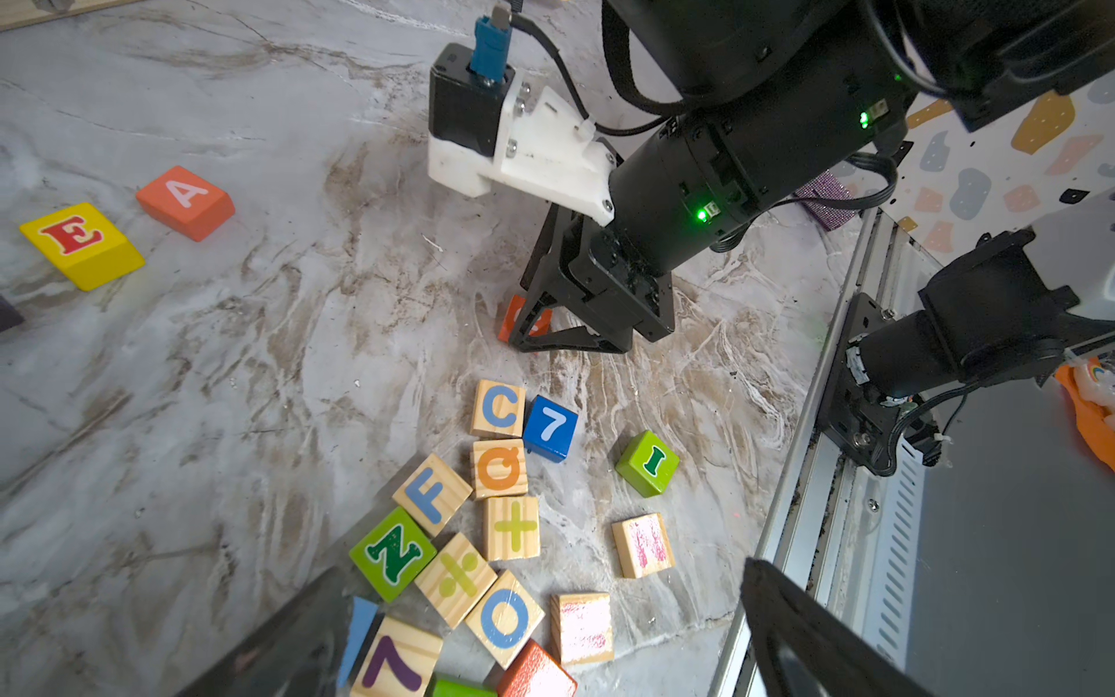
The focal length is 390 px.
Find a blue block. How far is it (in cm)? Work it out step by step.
Position in the image: (547, 439)
Endpoints: (542, 455), (558, 405)
Size in the image = √((558 − 542)² + (455 − 405)²) = 52 px
Real size ≈ 3.0 cm
Distance = focal length × real size ÷ size in the image = 390 × 3.0 ÷ 52 = 22.5 cm
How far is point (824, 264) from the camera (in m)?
0.457
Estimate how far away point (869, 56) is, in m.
0.126
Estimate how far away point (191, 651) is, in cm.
16.2
